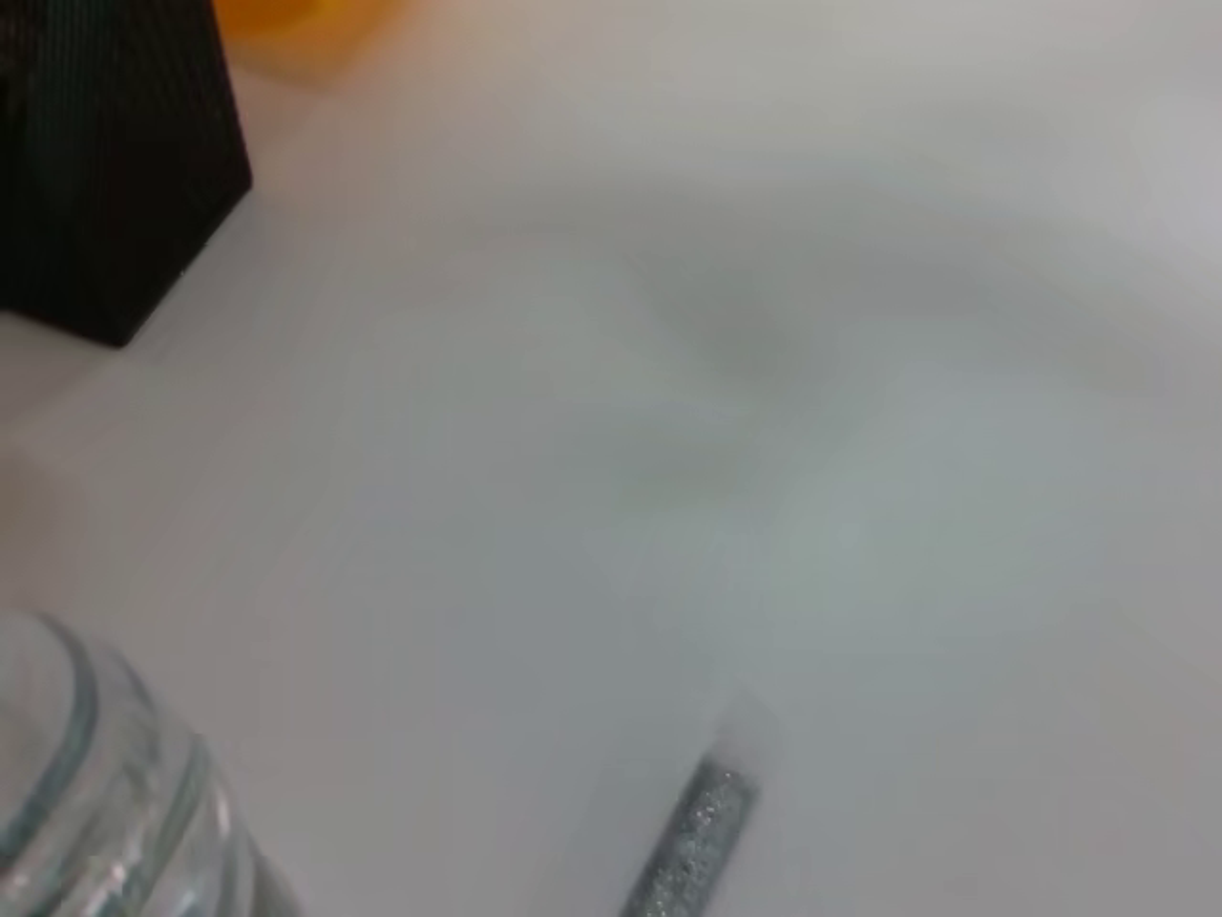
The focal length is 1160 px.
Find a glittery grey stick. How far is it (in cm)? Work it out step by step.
Pixel: (694, 851)
Edges: (663, 836), (722, 867)
Size in pixels = √((722 - 663)² + (867 - 836)²) = 67 px
Physical size ≈ 1.4 cm
Distance = focal length × physical size / size in pixels = 1160 × 1.4 / 67 = 24.2 cm
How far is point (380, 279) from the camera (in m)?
0.335
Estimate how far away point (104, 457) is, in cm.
29.3
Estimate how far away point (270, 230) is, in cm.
34.3
